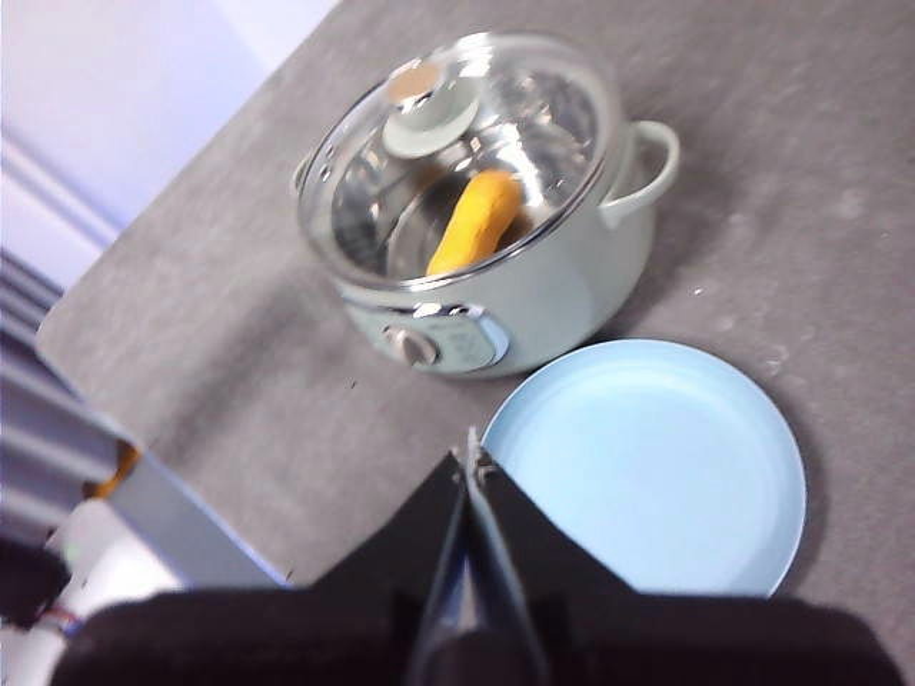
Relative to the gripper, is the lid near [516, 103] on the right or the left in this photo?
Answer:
Right.
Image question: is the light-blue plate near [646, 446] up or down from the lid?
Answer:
Down.
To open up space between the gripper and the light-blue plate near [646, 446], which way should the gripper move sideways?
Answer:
Left.
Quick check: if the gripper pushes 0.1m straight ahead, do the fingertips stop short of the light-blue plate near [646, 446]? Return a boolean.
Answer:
True
